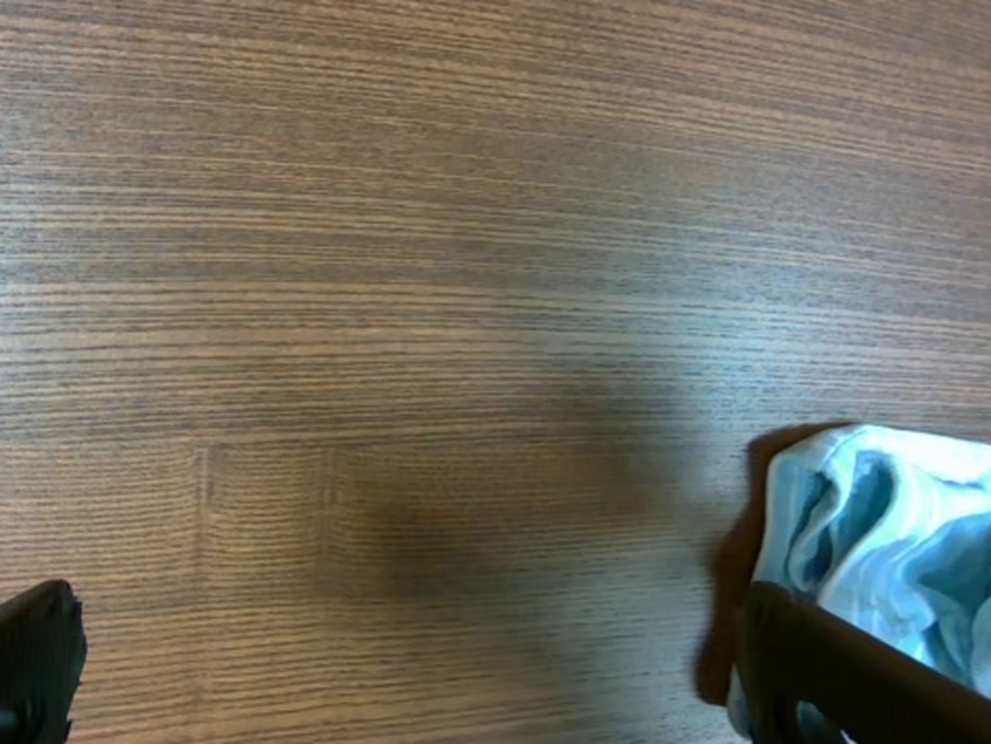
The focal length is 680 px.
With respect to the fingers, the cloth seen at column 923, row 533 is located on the right.
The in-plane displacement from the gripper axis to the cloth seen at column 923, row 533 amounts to 18.4 centimetres right and 8.6 centimetres down.
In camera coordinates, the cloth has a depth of 24.3 centimetres.
